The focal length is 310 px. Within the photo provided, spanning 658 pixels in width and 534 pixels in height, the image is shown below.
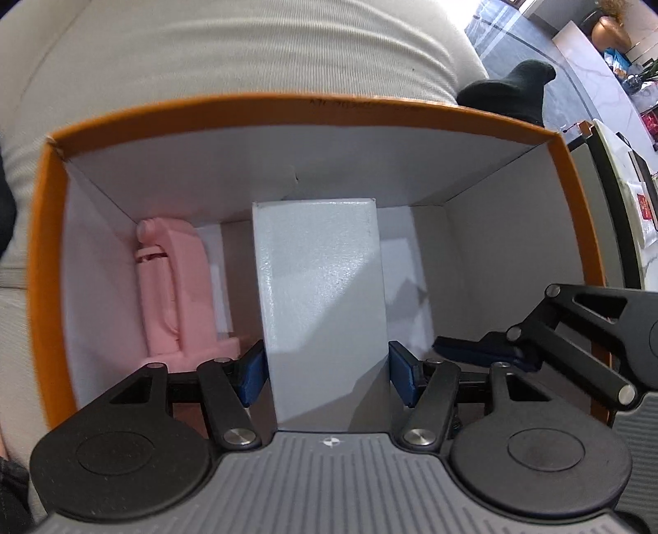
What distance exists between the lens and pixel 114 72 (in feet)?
0.560

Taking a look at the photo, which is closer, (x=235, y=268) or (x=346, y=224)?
(x=346, y=224)

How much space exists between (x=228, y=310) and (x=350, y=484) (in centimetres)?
13.3

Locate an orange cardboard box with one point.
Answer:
(288, 109)

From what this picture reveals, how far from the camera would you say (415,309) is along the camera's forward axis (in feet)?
0.622

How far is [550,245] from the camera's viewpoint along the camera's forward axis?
0.481 feet

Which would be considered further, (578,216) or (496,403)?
(578,216)

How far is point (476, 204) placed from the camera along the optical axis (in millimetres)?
190

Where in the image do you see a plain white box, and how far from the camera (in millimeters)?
(321, 279), 120 millimeters

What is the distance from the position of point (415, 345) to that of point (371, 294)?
0.269 feet

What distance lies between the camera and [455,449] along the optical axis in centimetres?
5.5

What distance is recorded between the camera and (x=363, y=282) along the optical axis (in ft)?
0.404

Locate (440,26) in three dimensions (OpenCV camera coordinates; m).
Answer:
(0.145, -0.316, 0.277)

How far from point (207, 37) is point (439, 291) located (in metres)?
0.281

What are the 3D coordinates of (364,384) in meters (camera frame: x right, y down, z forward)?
(0.015, 0.045, 0.117)

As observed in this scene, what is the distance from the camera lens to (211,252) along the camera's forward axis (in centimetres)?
17.0

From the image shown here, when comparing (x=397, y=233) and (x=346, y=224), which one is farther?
(x=397, y=233)

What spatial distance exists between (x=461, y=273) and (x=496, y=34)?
172.4 cm

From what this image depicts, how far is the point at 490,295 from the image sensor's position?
192 mm
